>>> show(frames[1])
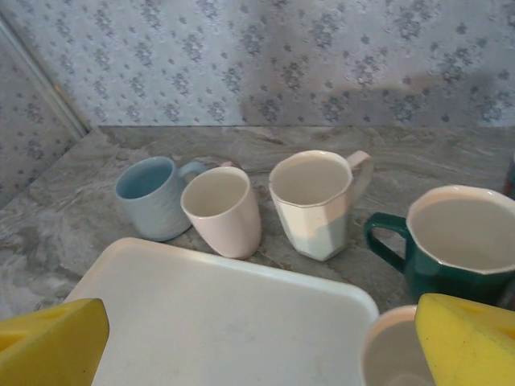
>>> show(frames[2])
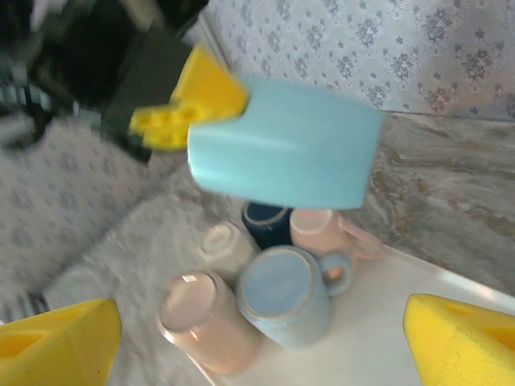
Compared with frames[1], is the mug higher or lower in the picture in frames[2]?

Lower

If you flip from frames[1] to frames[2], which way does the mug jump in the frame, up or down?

Down

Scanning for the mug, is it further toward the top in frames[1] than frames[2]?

Yes

